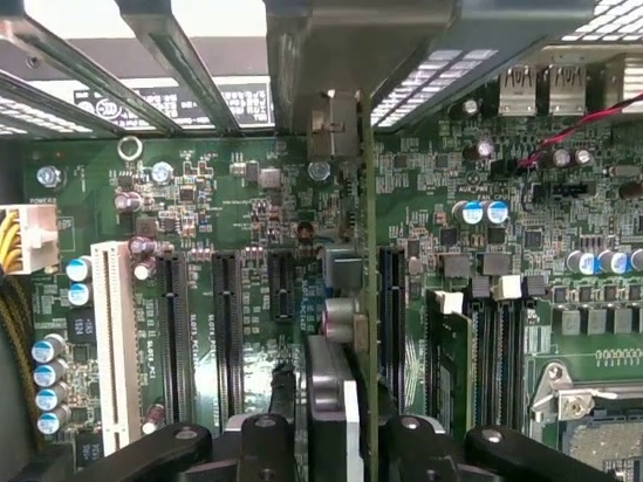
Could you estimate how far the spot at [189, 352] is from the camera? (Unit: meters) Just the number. 0.173
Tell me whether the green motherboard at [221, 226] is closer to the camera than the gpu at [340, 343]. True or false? false
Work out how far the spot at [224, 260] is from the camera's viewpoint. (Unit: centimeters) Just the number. 16.9
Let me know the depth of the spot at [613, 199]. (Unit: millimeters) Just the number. 182
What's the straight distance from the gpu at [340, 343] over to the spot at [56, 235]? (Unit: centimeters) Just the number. 10.9
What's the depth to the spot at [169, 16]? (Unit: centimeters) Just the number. 6.5
